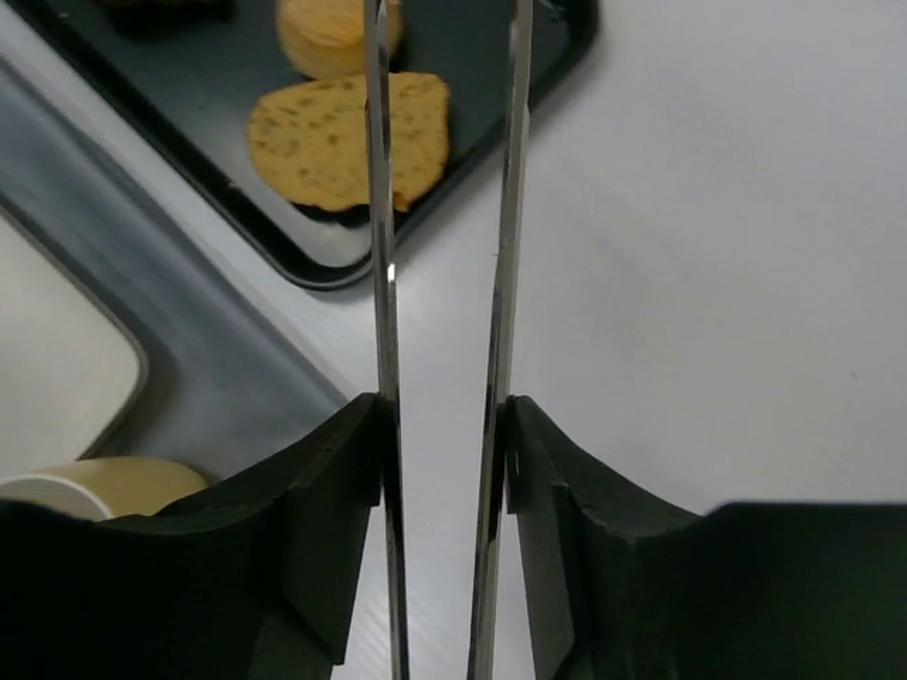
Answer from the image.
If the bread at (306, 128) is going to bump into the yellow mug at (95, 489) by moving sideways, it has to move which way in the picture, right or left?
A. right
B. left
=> B. left
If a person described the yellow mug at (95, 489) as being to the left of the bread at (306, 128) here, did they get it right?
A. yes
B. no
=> A. yes
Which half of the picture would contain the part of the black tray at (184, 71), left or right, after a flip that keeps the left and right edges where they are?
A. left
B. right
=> A. left
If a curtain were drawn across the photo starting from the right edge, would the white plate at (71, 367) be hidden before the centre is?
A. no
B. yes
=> A. no
